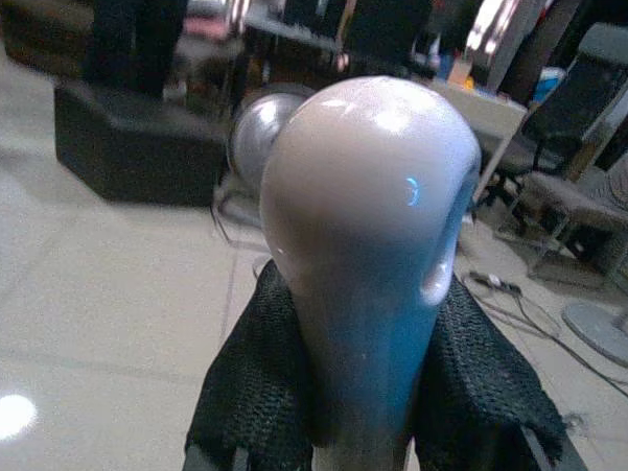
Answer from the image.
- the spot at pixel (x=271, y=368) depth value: 6.1 cm
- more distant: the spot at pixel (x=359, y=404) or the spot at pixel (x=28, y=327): the spot at pixel (x=28, y=327)
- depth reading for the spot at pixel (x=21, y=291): 97.6 cm
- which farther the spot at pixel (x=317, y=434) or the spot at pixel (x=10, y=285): the spot at pixel (x=10, y=285)
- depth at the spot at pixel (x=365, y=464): 7.6 cm
